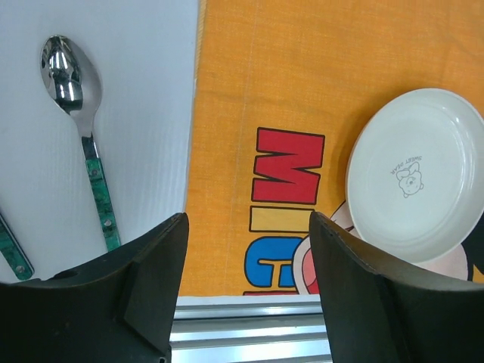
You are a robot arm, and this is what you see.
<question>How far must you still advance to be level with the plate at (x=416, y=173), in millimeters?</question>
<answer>The plate at (x=416, y=173): 153 mm.</answer>
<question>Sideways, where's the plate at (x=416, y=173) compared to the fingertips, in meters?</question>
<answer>I'd say 0.200 m right.</answer>
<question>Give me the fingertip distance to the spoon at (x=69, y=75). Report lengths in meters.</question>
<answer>About 0.192 m straight-line.</answer>
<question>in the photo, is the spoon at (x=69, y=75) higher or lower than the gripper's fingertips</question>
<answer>In the photo, the spoon at (x=69, y=75) appears higher than the gripper's fingertips.</answer>
